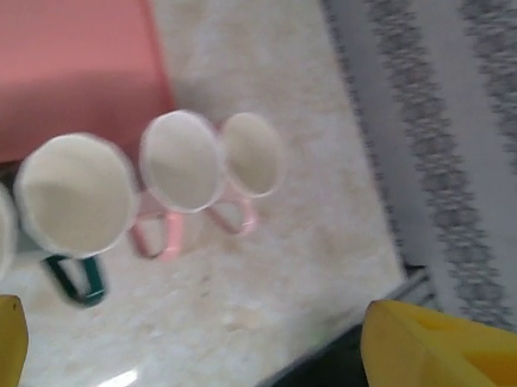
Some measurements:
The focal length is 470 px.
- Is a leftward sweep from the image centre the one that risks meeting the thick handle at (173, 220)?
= yes
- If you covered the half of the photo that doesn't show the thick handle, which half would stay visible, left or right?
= left
